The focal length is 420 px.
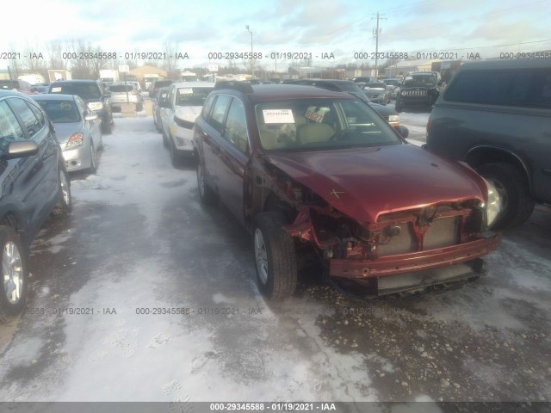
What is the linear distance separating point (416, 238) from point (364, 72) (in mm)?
71403

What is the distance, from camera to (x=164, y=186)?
7289 mm

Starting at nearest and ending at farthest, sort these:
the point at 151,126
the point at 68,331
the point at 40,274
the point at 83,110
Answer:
the point at 68,331 → the point at 40,274 → the point at 83,110 → the point at 151,126

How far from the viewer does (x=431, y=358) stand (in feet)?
9.55

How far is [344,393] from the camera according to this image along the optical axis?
2.61 m

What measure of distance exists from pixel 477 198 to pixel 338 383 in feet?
5.60

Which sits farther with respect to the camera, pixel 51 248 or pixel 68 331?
pixel 51 248

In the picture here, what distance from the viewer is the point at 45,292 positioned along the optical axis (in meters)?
3.79

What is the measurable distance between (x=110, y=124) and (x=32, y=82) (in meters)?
29.3

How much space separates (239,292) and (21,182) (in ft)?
7.38

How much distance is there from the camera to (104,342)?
3.10 metres

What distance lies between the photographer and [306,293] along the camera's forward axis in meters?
3.75

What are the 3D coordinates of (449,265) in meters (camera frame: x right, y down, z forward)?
(1.32, 0.45, 3.15)

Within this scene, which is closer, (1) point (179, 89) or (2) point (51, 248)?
(2) point (51, 248)

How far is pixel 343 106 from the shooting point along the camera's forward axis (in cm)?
456

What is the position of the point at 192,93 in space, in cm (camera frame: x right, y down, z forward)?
(-199, -271, 995)

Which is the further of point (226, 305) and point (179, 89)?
point (179, 89)

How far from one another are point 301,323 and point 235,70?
5758 centimetres

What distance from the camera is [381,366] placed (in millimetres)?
2840

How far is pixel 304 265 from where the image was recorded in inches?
140

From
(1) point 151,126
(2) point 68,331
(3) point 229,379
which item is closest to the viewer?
(3) point 229,379

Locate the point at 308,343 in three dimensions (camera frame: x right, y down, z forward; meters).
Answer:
(0.25, 1.02, 3.08)

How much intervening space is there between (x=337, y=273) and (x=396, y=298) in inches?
23.3
